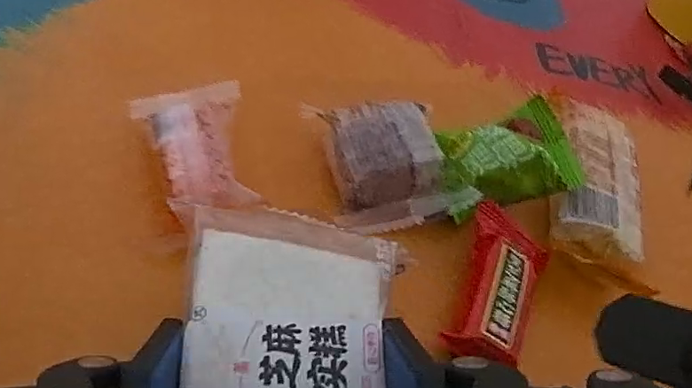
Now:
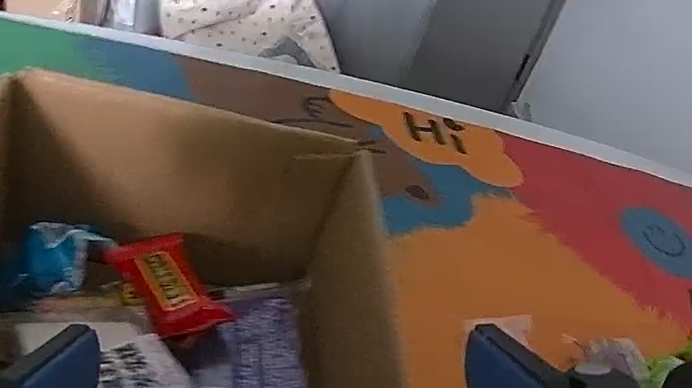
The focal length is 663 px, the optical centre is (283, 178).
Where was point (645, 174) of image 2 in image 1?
out of view
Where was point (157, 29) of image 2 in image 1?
out of view
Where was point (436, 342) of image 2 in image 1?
[87, 137]
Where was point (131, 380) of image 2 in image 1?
out of view
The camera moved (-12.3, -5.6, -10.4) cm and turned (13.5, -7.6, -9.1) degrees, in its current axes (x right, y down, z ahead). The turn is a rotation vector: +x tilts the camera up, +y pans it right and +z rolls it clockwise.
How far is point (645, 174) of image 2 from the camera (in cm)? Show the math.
Match in image 1: out of view, so can't triangulate
Depth ≈ 57.8 cm
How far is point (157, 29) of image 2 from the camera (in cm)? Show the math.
Match in image 1: out of view, so can't triangulate
Depth ≈ 94.6 cm
